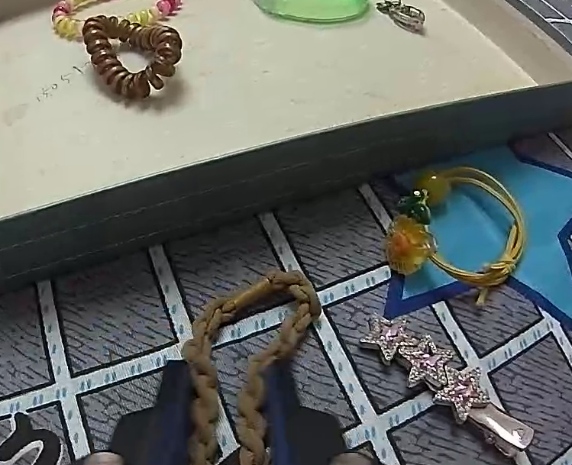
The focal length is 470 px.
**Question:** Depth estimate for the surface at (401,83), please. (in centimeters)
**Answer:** 21.1 cm

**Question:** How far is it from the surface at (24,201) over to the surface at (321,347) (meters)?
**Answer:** 0.118 m

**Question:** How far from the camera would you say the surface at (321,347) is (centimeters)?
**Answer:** 13.6 cm

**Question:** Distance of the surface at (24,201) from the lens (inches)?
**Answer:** 6.1 in

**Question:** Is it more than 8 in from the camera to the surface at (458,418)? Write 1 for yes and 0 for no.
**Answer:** 0

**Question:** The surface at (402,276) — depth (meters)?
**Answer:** 0.153 m

